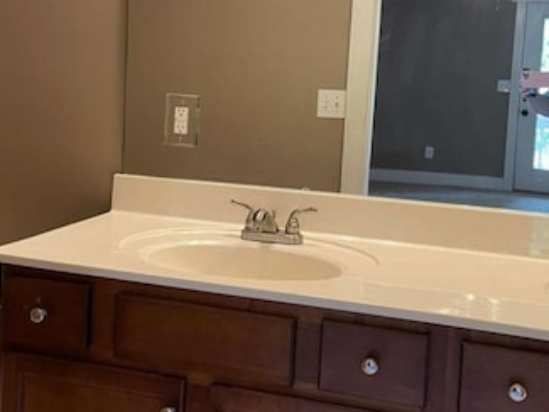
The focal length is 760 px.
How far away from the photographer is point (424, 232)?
178 centimetres

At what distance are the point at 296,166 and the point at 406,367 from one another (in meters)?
0.69

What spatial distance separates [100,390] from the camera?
5.00 feet

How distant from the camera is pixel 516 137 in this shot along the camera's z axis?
171 centimetres

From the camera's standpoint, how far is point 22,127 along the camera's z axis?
202cm

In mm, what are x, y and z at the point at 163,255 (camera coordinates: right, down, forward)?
(-250, 110, 1714)

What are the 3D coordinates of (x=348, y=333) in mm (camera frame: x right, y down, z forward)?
(130, 222, 1360)

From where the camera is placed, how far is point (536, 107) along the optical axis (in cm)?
170

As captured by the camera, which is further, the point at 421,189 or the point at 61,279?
the point at 421,189

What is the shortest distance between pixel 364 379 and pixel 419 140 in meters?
0.63

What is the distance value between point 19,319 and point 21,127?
668 mm

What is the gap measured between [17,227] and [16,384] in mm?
614

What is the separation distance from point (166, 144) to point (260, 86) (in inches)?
11.4

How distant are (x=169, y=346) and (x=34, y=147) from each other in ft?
2.72

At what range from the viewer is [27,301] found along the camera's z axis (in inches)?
60.5

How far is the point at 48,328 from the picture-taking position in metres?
1.53

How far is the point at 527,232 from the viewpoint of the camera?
1.72m

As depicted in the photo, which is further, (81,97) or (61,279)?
(81,97)

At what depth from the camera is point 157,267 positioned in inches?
58.8

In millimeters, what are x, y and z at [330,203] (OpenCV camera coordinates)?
(135, -8, 1852)
